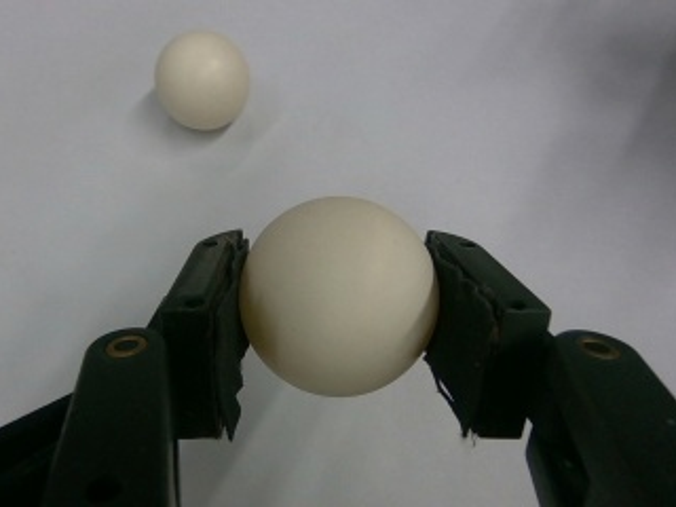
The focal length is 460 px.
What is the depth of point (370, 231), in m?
0.07
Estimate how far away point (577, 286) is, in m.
0.20
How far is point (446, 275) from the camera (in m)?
0.08
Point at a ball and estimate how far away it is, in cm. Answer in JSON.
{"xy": [339, 284], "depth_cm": 7.0}
